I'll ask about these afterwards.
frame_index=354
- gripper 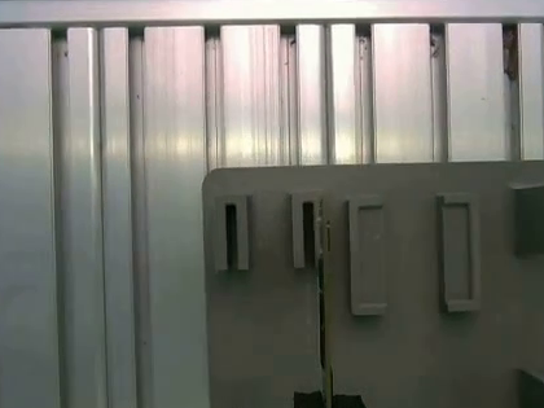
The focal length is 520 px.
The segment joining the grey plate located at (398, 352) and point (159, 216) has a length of 5.6 inches.
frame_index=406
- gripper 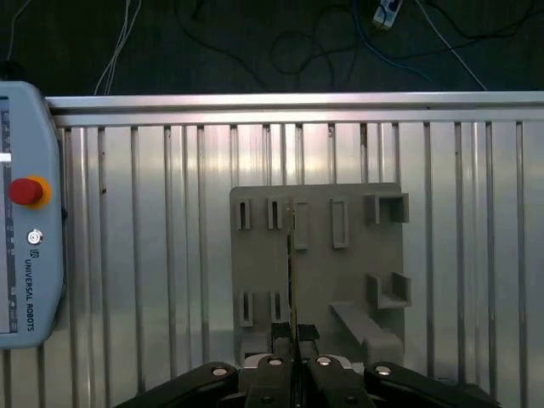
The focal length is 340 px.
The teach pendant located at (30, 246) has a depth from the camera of 14.4 inches.
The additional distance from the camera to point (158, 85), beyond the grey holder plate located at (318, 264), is 32.1 inches.
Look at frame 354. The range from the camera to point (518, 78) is 10.7 inches.
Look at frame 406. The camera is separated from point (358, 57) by 48.7 inches.
